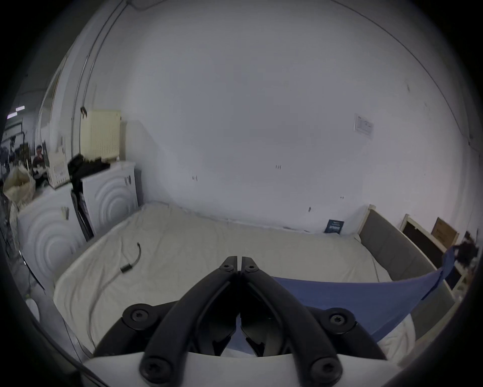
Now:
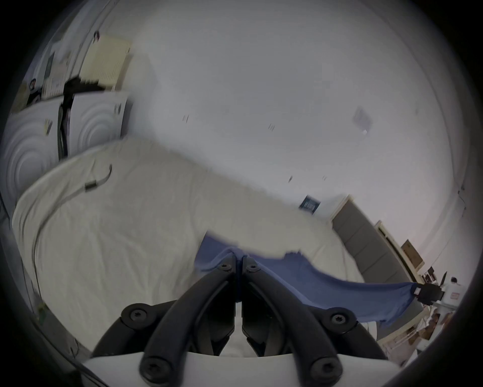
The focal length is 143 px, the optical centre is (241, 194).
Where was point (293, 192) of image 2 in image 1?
[315, 220]
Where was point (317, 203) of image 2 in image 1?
[341, 223]
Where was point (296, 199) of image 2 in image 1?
[320, 226]
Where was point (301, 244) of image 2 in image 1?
[332, 271]
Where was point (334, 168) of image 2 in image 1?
[349, 184]
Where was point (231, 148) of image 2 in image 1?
[245, 196]
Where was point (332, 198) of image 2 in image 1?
[354, 213]
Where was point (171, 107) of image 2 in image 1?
[178, 168]
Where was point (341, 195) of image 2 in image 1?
[362, 207]
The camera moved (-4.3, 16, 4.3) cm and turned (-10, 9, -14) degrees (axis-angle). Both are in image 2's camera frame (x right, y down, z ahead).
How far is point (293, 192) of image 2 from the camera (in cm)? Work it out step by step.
In image 1: (315, 220)
Lens distortion: too large to triangulate
Estimated depth ≈ 119.0 cm
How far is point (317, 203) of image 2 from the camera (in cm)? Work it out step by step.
In image 1: (341, 223)
Lens distortion: too large to triangulate
Estimated depth ≈ 121.7 cm
